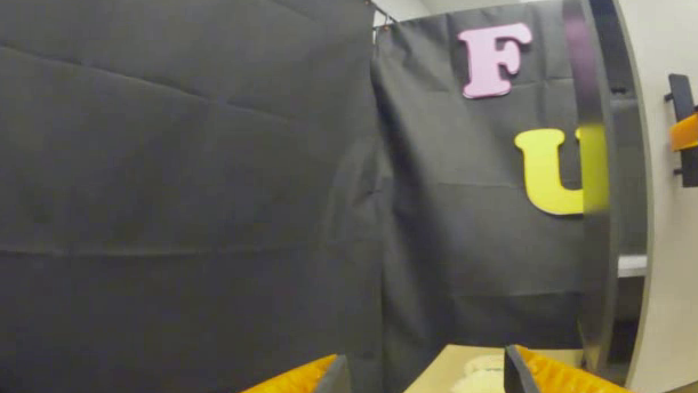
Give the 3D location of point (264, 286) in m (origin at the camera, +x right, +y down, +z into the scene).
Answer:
(-0.210, 0.246, 0.849)

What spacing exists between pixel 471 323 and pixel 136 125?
1.149 meters

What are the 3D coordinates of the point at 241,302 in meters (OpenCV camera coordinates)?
(-0.255, 0.277, 0.794)

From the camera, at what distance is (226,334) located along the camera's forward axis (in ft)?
2.457

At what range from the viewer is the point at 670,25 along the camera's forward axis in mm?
273

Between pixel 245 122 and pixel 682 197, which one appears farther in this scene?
pixel 245 122

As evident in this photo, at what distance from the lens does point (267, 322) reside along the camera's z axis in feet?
2.734

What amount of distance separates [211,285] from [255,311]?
0.134 m

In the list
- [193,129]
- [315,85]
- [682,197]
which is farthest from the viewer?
[315,85]

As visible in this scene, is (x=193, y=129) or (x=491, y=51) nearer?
(x=193, y=129)

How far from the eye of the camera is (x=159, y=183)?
2.250 feet

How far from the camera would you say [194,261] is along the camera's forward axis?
729 mm

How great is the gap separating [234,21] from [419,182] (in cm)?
81.2

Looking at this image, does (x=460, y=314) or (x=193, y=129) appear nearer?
(x=193, y=129)

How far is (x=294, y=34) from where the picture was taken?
1.011m

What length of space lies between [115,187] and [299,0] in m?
0.865

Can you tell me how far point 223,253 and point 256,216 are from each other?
0.136 m

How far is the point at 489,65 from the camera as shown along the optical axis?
3.754 feet

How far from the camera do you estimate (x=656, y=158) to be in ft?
0.957

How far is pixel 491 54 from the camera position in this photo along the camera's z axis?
3.735 ft

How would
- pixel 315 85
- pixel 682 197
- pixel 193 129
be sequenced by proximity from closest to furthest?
pixel 682 197 < pixel 193 129 < pixel 315 85

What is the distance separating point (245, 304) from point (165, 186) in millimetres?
345

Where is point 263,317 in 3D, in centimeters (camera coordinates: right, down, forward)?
(-21.5, 32.9, 82.8)
